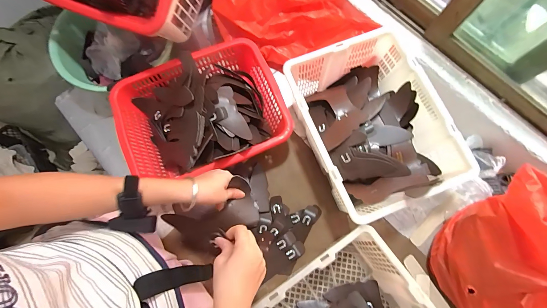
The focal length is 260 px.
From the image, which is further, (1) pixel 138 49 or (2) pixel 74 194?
(1) pixel 138 49

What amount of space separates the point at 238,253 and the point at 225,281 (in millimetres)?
41

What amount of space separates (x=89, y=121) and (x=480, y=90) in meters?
1.048

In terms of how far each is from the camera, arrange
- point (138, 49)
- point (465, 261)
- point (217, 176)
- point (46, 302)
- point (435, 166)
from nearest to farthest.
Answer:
point (46, 302), point (217, 176), point (465, 261), point (435, 166), point (138, 49)

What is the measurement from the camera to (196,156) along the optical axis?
61.4 cm

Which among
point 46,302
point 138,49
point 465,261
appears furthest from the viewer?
point 138,49

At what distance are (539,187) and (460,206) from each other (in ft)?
0.607

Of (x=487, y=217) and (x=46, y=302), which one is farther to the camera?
(x=487, y=217)

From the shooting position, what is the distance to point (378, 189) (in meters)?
0.630

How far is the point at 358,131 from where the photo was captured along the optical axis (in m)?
0.629

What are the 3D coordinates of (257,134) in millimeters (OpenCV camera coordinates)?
(-42, -53, 704)

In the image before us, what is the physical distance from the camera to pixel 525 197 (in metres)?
0.480

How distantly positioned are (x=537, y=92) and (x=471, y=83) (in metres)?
0.130

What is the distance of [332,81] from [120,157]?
2.073 feet

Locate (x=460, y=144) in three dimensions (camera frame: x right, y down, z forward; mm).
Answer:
(395, -19, 557)

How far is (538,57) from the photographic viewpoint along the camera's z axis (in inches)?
22.22

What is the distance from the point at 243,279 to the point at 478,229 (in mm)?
485

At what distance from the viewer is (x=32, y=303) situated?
249 millimetres

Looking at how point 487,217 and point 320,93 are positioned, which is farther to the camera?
point 320,93

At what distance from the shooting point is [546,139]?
61.7cm

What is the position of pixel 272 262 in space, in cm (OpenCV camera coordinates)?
(-0.1, 26.9, 65.4)

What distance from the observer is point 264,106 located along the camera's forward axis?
2.352 feet

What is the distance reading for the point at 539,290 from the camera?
502 millimetres
